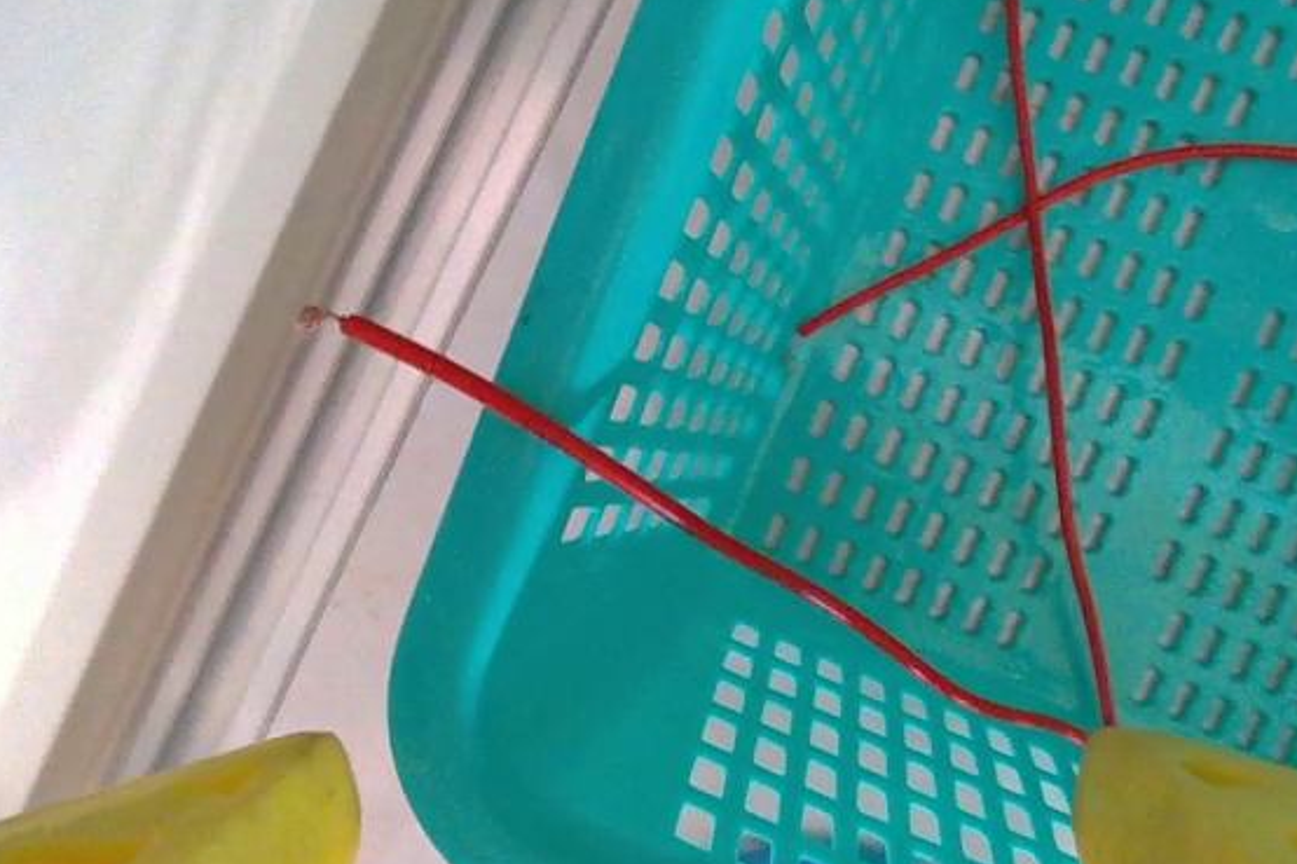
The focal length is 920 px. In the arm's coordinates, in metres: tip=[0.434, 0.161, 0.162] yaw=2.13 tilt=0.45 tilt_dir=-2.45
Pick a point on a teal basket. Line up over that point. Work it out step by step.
Teal basket: at (663, 759)
Going straight down, the gripper lands at: (747, 574)
Gap right in the image ≈ -0.013 m
Gap up in the image ≈ -0.021 m
Image right, in the arm's axes = (cos(yaw), sin(yaw)) = (cos(2.13), sin(2.13)) = (-0.531, 0.848)
Image up, in the arm's axes = (-sin(yaw), cos(yaw)) = (-0.848, -0.531)
Move = gap right × image right + gap up × image up = -0.013 × (-0.531, 0.848) + (-0.021) × (-0.848, -0.531) = (0.025, 0.000) m
New position = tip + move = (0.434, 0.161) + (0.025, 0.000) = (0.459, 0.161) m
Length of the move = √(0.025² + 0.000²) = 0.025 m
Lined up before moving (within 0.02 m)? 0.025 ≥ 0.02, so no
